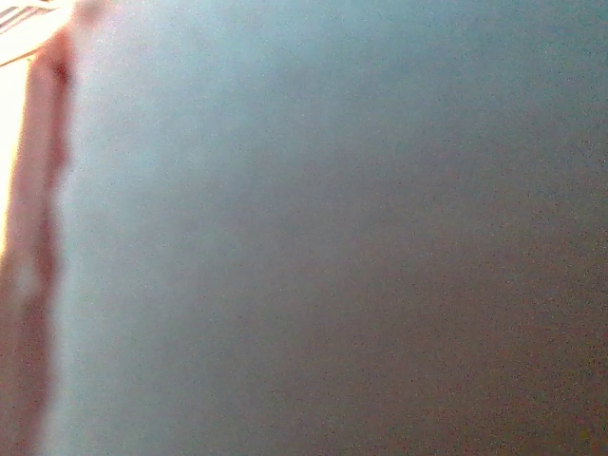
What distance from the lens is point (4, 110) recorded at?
15.1cm
